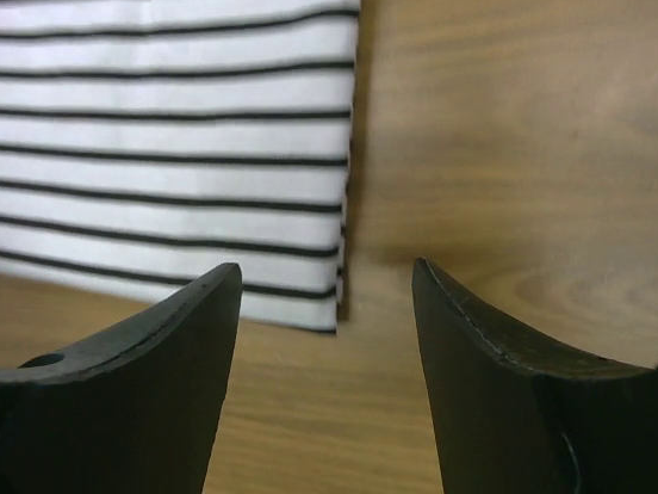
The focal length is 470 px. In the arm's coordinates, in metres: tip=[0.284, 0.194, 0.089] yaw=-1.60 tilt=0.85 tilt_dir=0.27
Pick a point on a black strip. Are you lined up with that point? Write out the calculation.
Black strip: at (142, 238)
Going straight down, the gripper lands at: (373, 245)
Error right in the picture ≈ -0.107 m
Error up in the picture ≈ 0.002 m
Picture right, in the arm's axes = (cos(yaw), sin(yaw)) = (cos(-1.60), sin(-1.60)) = (-0.029, -1.000)
Picture up, in the arm's axes = (-sin(yaw), cos(yaw)) = (1.000, -0.029)
Move = error right × picture right + error up × picture up = -0.107 × (-0.029, -1.000) + 0.002 × (1.000, -0.029) = (0.005, 0.107) m
Goal = tip + move = (0.284, 0.194) + (0.005, 0.107) = (0.289, 0.301) m
Length of the move = √(0.005² + 0.107²) = 0.107 m
Lined up (within 0.02 m)? 0.107 ≥ 0.02, so no
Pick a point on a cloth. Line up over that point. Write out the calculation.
Cloth: at (157, 67)
Going straight down, the gripper lands at: (373, 245)
Error right in the picture ≈ -0.094 m
Error up in the picture ≈ 0.079 m
Picture right, in the arm's axes = (cos(yaw), sin(yaw)) = (cos(-1.60), sin(-1.60)) = (-0.029, -1.000)
Picture up, in the arm's axes = (-sin(yaw), cos(yaw)) = (1.000, -0.029)
Move = error right × picture right + error up × picture up = -0.094 × (-0.029, -1.000) + 0.079 × (1.000, -0.029) = (0.082, 0.092) m
Goal = tip + move = (0.284, 0.194) + (0.082, 0.092) = (0.366, 0.286) m
Length of the move = √(0.082² + 0.092²) = 0.123 m
Lined up before the move (within 0.02 m)? 0.123 ≥ 0.02, so no
